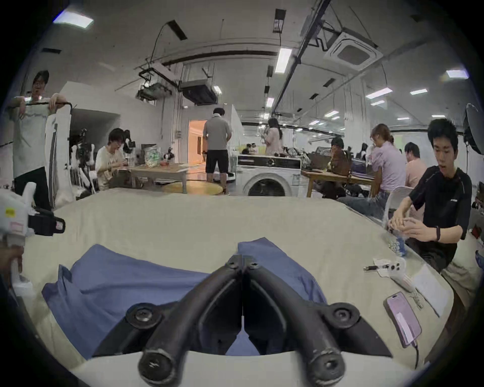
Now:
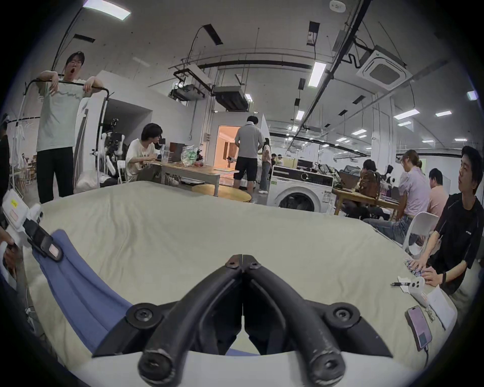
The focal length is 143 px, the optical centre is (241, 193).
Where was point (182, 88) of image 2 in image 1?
[148, 87]
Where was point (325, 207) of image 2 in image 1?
[295, 190]
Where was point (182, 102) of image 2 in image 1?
[150, 102]
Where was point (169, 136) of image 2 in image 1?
[139, 138]
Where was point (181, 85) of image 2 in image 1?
[147, 84]
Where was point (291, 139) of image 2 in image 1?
[264, 127]
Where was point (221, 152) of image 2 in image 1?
[195, 147]
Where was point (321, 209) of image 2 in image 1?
[292, 192]
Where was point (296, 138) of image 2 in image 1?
[269, 125]
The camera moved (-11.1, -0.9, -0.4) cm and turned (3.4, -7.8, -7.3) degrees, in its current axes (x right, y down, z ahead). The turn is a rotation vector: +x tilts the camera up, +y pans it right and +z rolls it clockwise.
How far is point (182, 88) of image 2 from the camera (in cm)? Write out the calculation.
Match in image 1: (148, 87)
Lens distortion: too large to triangulate
Estimated depth: about 415.0 cm
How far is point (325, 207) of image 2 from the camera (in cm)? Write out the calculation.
Match in image 1: (295, 190)
Lens distortion: too large to triangulate
Estimated depth: about 118.1 cm
